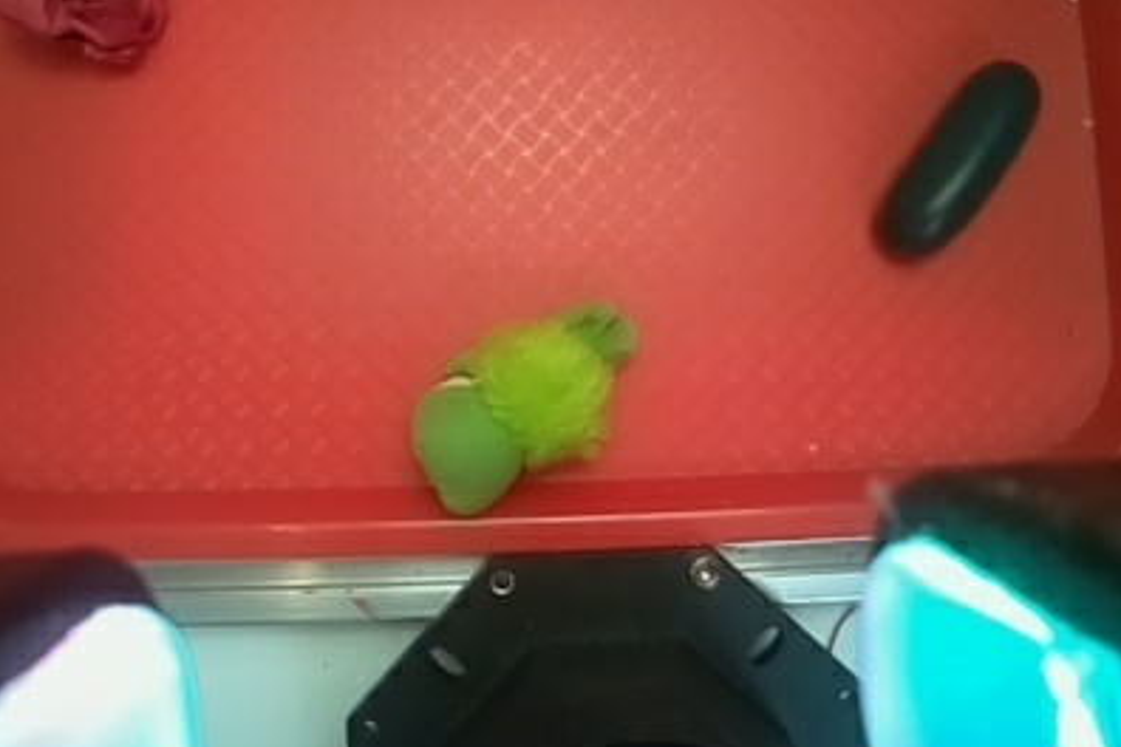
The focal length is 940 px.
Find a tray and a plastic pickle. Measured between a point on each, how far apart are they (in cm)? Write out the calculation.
Tray: at (247, 442), depth ≈ 28.2 cm
Plastic pickle: at (958, 157), depth ≈ 27.6 cm
Offset in the image plane ≈ 23.0 cm
Depth offset = 28.2 − 27.6 = 0.6 cm
Distance = √(offset in the image plane² + depth offset²) = √(23.0² + 0.6²) = 23.0 cm
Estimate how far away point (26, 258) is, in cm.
28.6
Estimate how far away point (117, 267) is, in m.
0.29
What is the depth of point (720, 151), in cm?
29.5
